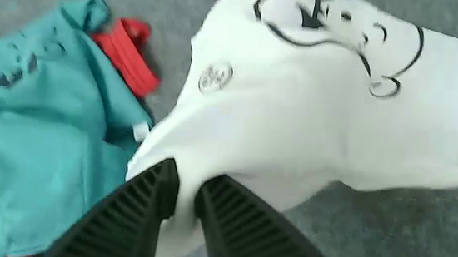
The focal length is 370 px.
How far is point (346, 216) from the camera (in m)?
0.290
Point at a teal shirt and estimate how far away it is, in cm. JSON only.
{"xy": [21, 130], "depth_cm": 26.4}
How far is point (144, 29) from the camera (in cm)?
35.5
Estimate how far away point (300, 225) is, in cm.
29.3
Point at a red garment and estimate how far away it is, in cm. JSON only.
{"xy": [125, 53], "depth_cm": 33.7}
